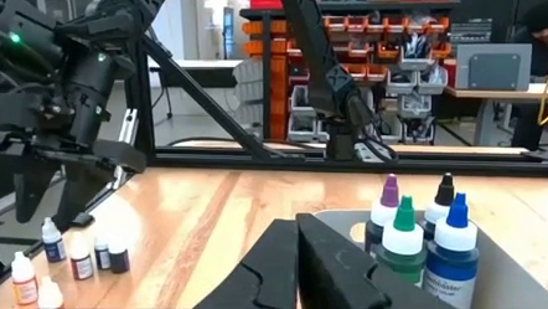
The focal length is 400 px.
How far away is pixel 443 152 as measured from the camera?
0.771 m

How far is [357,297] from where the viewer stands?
0.204ft

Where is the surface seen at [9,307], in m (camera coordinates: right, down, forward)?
(-0.241, 0.139, 0.350)

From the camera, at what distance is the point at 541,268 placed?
1.377ft

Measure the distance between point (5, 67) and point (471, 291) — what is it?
470 millimetres

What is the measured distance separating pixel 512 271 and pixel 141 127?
598 mm

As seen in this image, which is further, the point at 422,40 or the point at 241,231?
the point at 422,40

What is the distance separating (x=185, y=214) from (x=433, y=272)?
0.342m

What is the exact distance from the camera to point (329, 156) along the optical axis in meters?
0.707

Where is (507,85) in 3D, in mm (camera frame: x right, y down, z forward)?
(1209, -360, 2124)

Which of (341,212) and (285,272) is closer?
(285,272)

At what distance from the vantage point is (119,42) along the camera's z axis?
1.471 feet

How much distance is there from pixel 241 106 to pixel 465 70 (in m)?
1.400

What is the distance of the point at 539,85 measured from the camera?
2180 mm

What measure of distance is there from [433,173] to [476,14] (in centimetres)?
365.9

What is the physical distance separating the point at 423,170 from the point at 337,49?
1.614m

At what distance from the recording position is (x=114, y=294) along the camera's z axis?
37.0 cm

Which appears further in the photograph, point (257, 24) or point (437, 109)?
point (257, 24)

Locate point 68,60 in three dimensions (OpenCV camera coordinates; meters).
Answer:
(-0.228, -0.104, 0.433)

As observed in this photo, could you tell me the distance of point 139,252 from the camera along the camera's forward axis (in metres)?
0.443

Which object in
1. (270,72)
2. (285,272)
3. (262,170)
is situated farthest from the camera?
(270,72)

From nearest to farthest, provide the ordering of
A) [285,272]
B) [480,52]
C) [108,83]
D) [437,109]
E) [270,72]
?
[285,272], [108,83], [480,52], [437,109], [270,72]

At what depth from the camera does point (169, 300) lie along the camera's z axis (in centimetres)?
36.3
